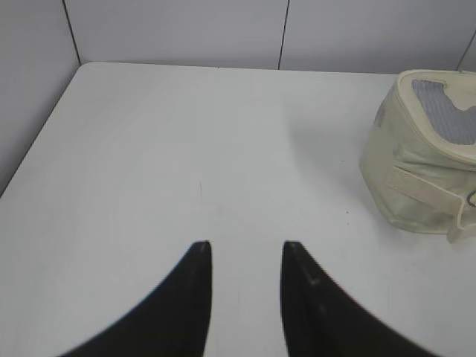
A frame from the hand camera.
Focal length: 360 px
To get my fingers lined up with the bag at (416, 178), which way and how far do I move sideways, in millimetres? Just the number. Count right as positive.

+186

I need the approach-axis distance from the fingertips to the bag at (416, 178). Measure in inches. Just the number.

10.4

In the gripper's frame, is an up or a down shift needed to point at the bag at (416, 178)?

down

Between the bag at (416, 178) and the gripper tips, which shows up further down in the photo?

the gripper tips

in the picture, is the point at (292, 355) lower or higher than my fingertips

lower

